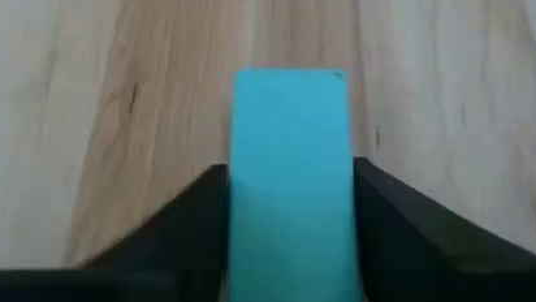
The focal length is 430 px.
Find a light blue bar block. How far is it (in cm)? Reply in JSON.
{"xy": [294, 290], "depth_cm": 8.2}
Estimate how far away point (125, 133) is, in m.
0.11
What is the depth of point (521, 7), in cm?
11.8
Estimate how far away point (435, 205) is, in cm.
7.8
